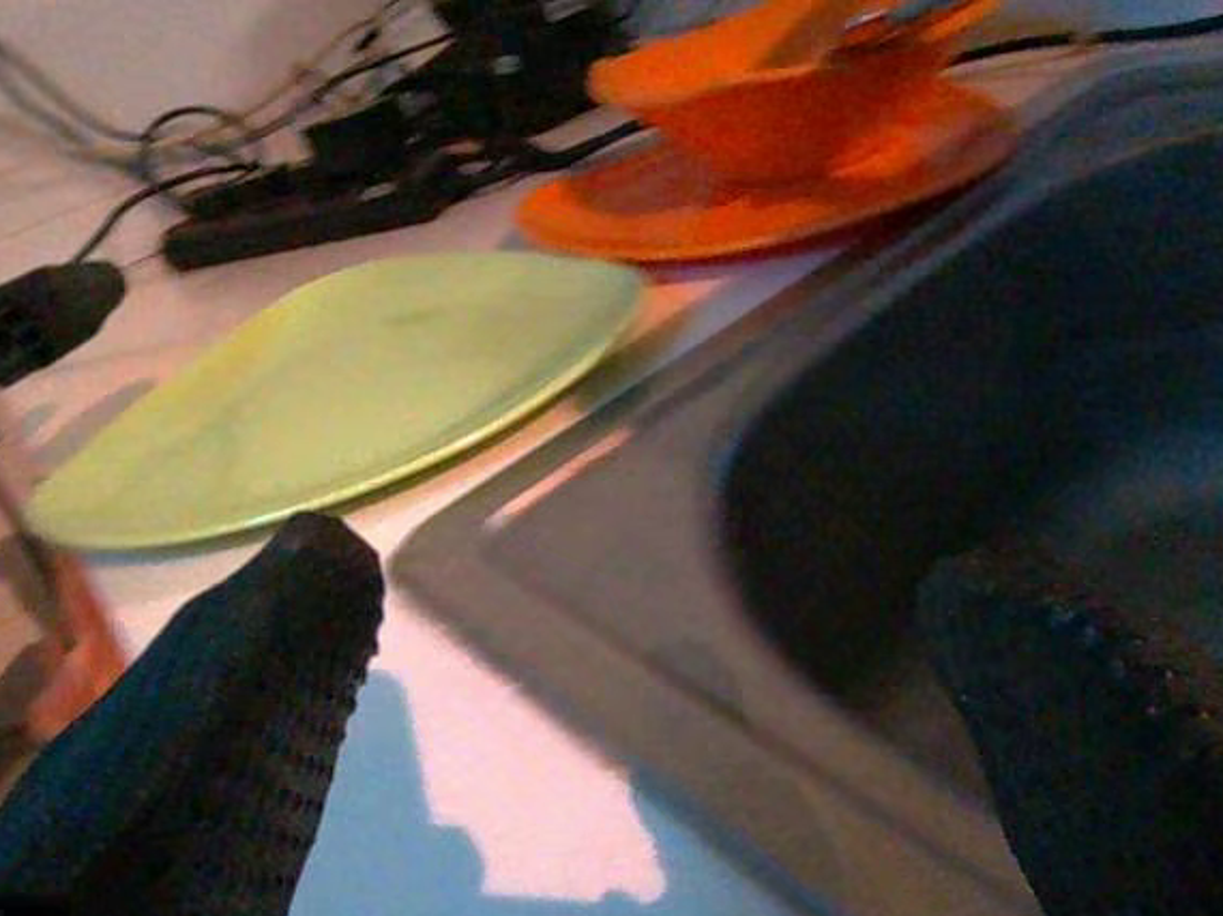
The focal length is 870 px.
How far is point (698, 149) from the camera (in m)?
0.39
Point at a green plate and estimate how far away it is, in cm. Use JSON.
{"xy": [348, 385], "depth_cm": 34.1}
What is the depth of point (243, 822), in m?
0.07
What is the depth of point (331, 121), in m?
0.55
